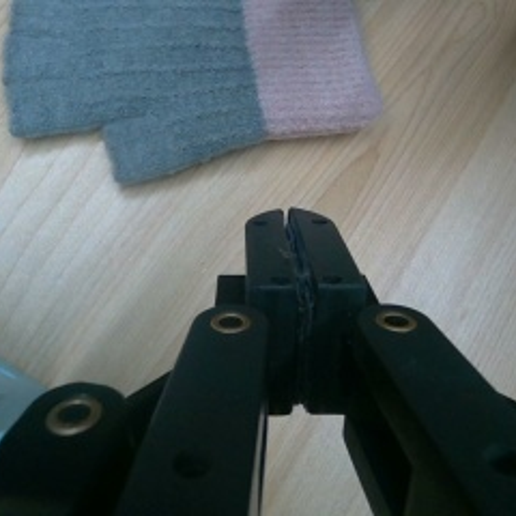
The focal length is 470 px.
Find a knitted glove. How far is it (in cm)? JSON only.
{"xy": [198, 78], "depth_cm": 19.8}
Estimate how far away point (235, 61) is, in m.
0.200
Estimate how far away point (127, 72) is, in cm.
19.7
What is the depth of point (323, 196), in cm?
19.9
